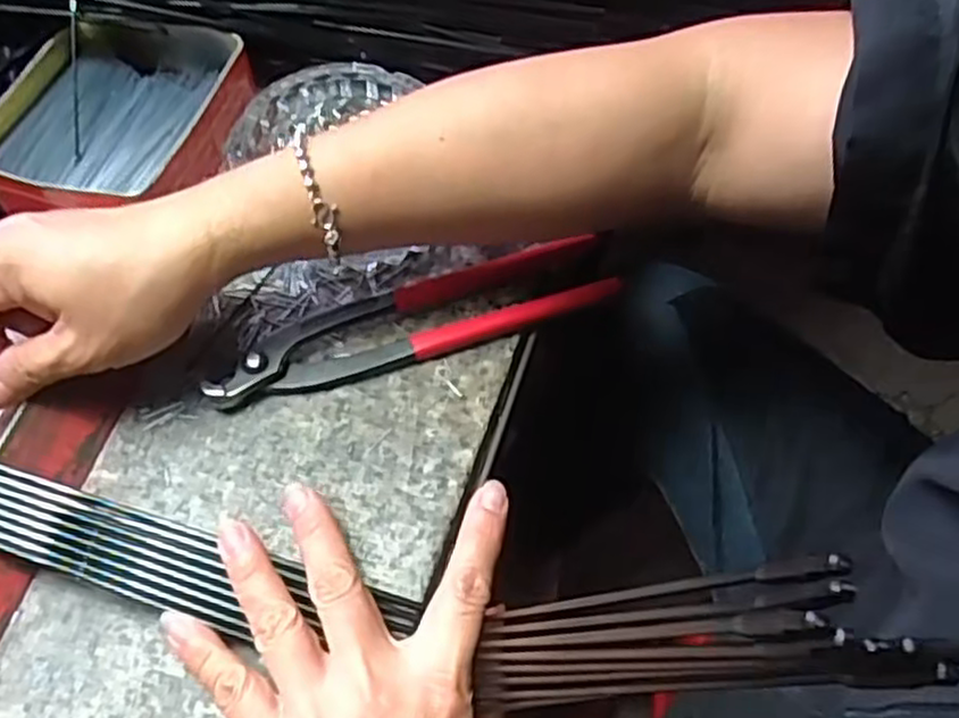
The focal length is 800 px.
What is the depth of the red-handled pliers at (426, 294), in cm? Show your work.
Edges: (215, 407), (614, 280)
Physical span across the line of sight ≈ 19.8 cm
Apparent span = √((614 − 215)² + (407 − 280)²) = 419 px
Depth = focal length × physical span / apparent span = 800 × 19.8 / 419 = 37.8 cm
